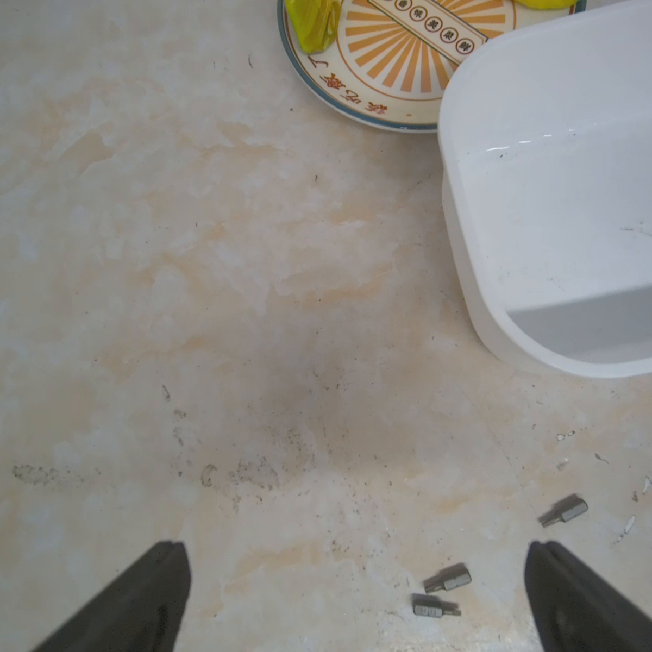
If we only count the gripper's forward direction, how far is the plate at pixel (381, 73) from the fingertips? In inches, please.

9 inches

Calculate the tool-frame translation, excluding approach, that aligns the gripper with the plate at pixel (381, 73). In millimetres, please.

right by 28 millimetres and up by 127 millimetres

